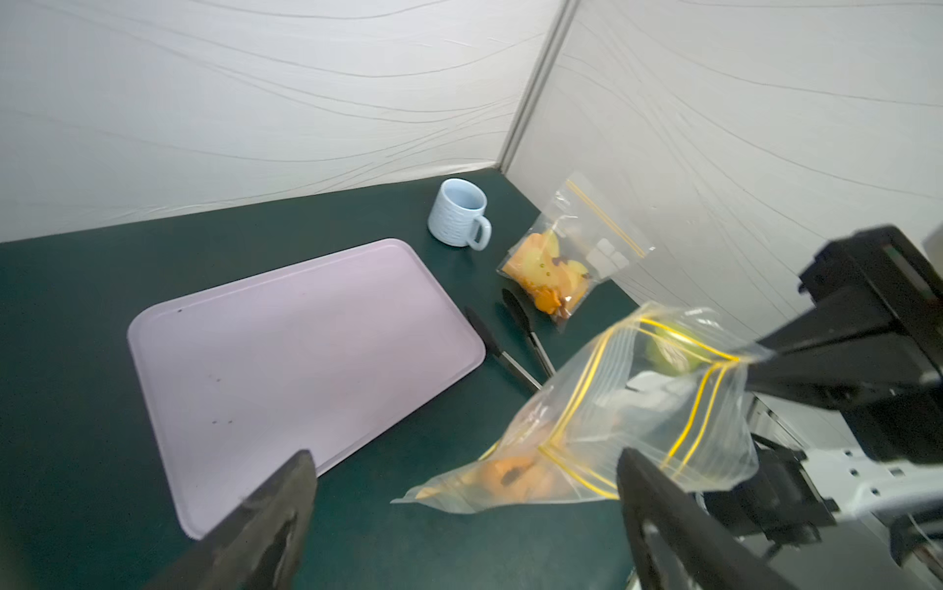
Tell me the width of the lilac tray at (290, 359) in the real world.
270 millimetres
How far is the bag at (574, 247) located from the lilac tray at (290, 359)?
478 millimetres
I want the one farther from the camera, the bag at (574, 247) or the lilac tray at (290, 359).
The bag
